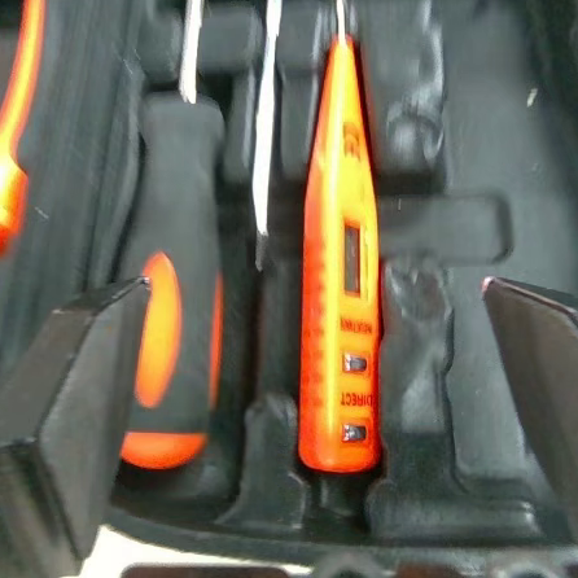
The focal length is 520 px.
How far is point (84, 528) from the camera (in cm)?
7.1
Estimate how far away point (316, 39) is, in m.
0.152
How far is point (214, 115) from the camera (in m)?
0.150
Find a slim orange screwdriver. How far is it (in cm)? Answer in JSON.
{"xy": [338, 261], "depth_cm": 12.5}
